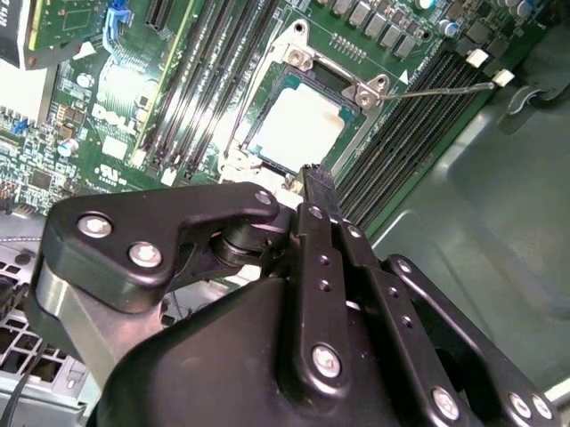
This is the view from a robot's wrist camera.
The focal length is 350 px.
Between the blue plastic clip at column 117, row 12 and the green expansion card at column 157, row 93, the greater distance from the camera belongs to the green expansion card.
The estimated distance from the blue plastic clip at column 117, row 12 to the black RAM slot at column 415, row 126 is 17.5 centimetres.
